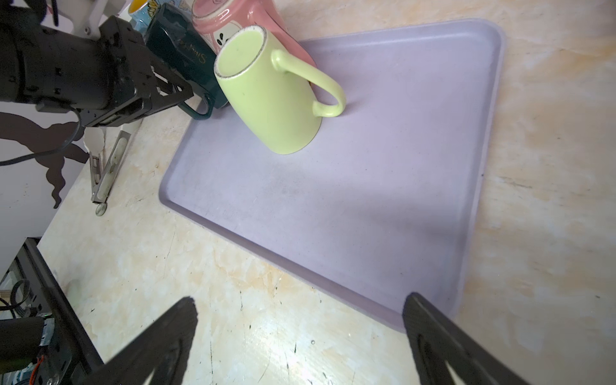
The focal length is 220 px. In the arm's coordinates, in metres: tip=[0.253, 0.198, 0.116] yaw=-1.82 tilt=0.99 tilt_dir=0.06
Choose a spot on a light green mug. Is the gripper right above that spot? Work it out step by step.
Light green mug: at (267, 93)
Going straight down, the gripper lands at: (351, 304)
Offset right in the image ≈ -0.045 m
Offset up in the image ≈ 0.161 m
Image right, in the arm's axes = (cos(yaw), sin(yaw)) = (cos(-1.82), sin(-1.82)) = (-0.247, -0.969)
Image up, in the arm's axes = (-sin(yaw), cos(yaw)) = (0.969, -0.247)
Move = offset right × image right + offset up × image up = -0.045 × (-0.247, -0.969) + 0.161 × (0.969, -0.247) = (0.167, 0.004) m
Target = tip + move = (0.253, 0.198) + (0.167, 0.004) = (0.420, 0.202) m
Distance to move = √(0.167² + 0.004²) = 0.167 m
Lined up (within 0.02 m)? 0.167 ≥ 0.02, so no
